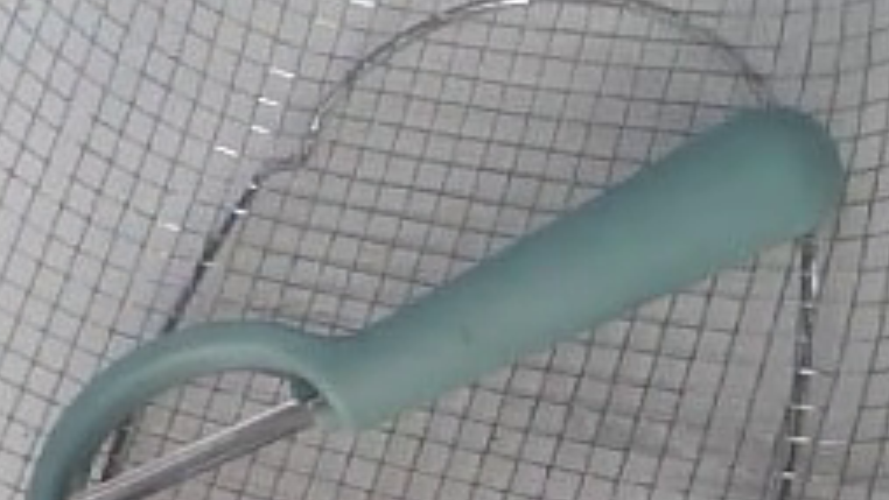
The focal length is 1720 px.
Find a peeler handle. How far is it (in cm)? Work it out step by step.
Location: (750, 187)
Opposite edges: (308, 383), (835, 146)
Size in pixels = √((835 − 308)² + (383 − 146)²) = 578 px
Physical size ≈ 10.1 cm
Distance from the camera = focal length × physical size / size in pixels = 1720 × 10.1 / 578 = 30.1 cm
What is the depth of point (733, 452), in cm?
30.7
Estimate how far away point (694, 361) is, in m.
0.316
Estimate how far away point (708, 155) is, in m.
0.302
